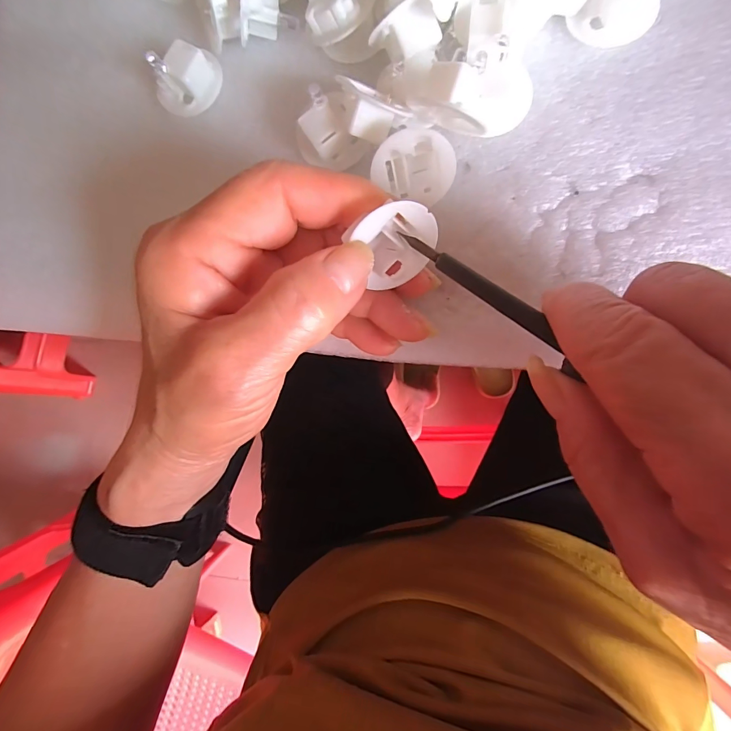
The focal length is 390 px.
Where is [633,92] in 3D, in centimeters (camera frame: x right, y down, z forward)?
(10.5, -10.7, 15.4)

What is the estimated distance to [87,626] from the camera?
0.545 ft

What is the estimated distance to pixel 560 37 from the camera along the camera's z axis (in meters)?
0.159

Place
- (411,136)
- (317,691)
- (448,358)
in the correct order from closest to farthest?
(411,136)
(448,358)
(317,691)

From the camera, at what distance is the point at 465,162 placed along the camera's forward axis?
0.546 feet

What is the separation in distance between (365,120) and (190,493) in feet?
0.533

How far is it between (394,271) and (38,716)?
9.81 inches

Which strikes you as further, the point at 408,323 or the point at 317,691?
the point at 317,691

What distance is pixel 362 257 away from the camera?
0.406ft

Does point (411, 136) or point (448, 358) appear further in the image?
point (448, 358)

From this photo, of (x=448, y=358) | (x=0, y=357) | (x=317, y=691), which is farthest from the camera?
(x=0, y=357)

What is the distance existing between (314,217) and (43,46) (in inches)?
7.93

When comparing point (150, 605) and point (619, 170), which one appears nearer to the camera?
point (619, 170)

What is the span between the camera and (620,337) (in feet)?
0.302

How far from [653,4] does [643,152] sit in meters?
0.051

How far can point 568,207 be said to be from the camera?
0.527ft

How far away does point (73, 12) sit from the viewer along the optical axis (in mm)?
198

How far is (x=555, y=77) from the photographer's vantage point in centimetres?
16.0

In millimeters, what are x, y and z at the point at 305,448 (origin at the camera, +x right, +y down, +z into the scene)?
(-63, 87, 406)

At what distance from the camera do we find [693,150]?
15.0 cm

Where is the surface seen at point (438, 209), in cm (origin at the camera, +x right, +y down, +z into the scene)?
(3.1, -6.5, 16.3)

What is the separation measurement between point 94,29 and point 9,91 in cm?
5.5
